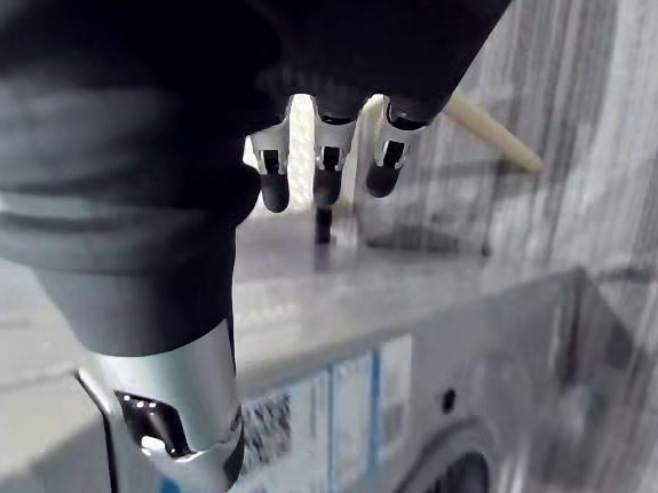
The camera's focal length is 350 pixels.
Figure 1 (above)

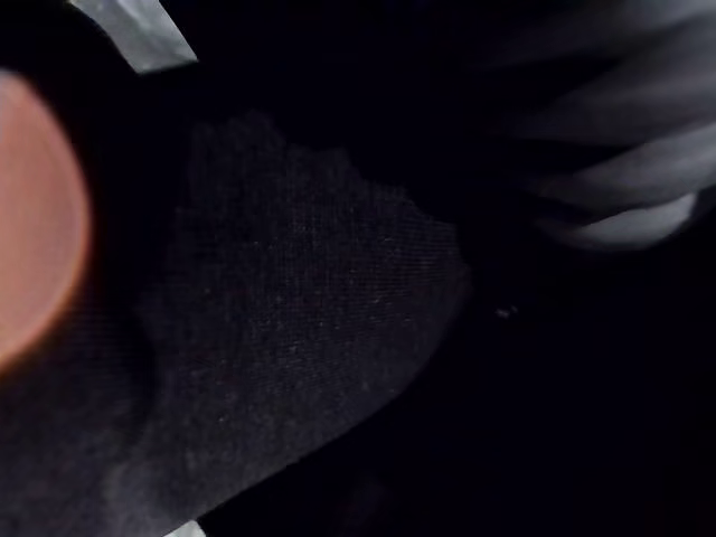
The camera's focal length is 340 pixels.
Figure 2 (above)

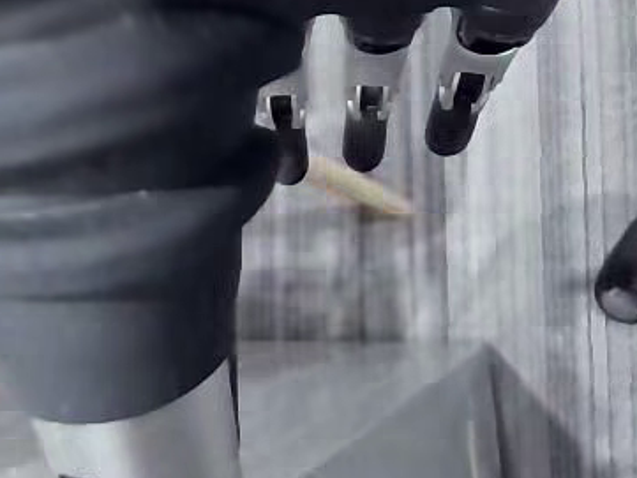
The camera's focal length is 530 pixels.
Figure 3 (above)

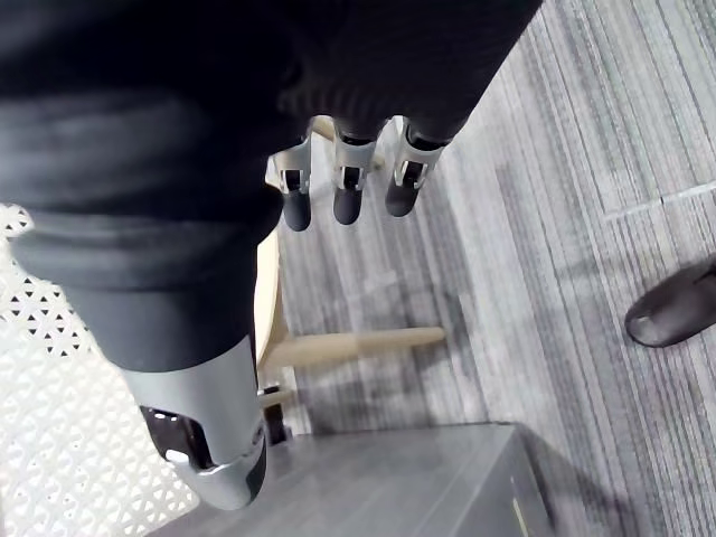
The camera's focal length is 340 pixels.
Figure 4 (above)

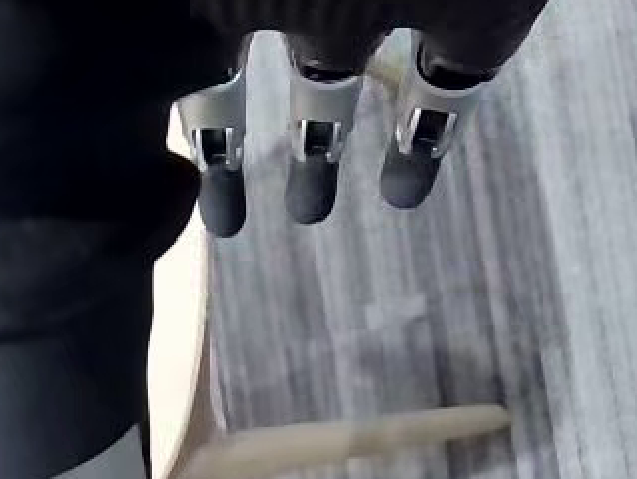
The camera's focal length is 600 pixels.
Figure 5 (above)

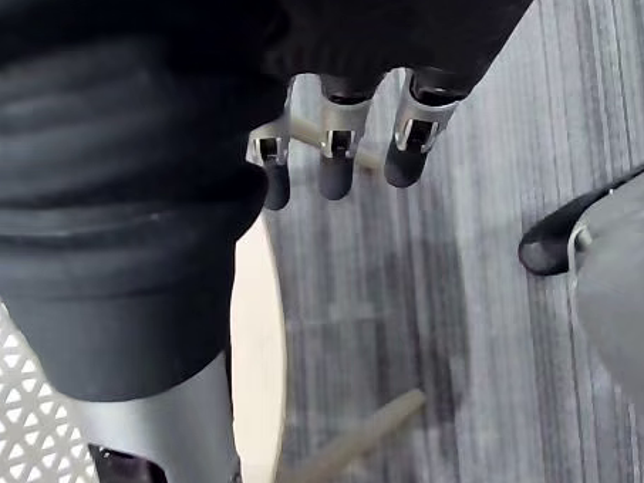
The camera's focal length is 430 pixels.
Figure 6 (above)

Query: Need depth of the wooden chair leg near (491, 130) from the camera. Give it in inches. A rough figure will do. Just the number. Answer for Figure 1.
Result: 17
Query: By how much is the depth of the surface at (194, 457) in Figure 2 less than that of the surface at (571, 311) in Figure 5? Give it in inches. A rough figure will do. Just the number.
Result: 18
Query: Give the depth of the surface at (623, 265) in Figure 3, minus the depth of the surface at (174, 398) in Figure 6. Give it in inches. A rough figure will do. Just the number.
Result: 17
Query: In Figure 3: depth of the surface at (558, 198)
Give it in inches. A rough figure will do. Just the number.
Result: 22
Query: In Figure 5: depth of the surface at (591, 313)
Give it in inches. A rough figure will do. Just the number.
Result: 21
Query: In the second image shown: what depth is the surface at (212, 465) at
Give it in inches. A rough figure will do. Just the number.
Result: 3
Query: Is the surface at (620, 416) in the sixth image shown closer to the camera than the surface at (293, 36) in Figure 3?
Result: no
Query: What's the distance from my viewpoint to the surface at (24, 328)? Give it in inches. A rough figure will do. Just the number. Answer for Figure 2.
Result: 3
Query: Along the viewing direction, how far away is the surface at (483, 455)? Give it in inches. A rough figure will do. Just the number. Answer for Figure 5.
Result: 23
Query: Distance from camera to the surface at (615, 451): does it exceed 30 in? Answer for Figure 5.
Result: no
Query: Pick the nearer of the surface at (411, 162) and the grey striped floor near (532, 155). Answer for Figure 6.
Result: surface at (411, 162)
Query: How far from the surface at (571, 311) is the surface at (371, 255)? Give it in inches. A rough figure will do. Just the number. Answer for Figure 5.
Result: 9
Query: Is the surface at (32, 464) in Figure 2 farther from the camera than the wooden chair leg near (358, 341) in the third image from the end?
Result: no
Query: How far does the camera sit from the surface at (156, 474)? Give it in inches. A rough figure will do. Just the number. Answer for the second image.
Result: 3
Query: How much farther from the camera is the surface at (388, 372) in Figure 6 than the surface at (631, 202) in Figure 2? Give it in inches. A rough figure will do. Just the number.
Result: 23
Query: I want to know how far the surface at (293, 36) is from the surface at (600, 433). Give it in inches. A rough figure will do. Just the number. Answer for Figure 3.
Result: 24
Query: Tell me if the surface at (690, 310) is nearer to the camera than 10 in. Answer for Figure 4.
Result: no
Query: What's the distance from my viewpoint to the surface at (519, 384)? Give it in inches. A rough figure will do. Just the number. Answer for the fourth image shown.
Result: 21
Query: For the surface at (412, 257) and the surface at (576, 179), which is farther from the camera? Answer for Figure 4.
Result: surface at (412, 257)
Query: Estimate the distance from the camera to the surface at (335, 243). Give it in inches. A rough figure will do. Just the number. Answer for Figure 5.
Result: 28
